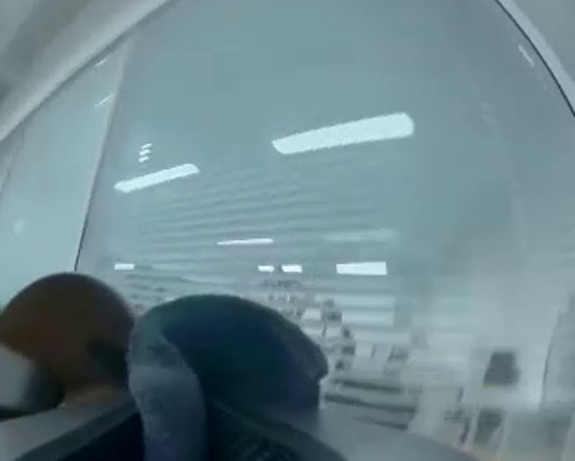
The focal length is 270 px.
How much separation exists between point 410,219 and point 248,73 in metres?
0.468

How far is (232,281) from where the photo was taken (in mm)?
458

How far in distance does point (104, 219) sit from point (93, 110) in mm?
545

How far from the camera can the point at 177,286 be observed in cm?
48.2

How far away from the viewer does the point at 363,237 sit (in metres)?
0.423

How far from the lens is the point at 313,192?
0.468 metres

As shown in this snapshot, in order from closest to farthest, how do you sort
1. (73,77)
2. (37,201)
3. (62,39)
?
1. (37,201)
2. (73,77)
3. (62,39)

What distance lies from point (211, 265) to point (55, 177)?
819mm

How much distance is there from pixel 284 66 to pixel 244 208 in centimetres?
33.5

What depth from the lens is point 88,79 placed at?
956 millimetres

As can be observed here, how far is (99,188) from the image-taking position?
65.5 centimetres

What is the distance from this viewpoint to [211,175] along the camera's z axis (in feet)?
1.780

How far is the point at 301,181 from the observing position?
0.481m

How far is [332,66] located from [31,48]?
9.809ft

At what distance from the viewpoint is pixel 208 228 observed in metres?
0.504

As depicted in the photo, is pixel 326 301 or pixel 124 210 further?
pixel 124 210

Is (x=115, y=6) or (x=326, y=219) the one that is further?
(x=115, y=6)

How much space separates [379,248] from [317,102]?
0.291 meters

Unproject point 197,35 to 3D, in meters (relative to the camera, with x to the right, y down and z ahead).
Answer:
(-0.230, -0.611, 0.735)

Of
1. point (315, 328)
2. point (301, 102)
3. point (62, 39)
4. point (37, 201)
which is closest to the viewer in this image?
point (315, 328)

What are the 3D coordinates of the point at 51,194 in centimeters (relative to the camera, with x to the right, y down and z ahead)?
(-83.2, -15.6, 74.7)

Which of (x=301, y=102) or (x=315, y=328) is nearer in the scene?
(x=315, y=328)

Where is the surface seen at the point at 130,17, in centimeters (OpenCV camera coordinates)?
(-63.5, -103.4, 97.7)
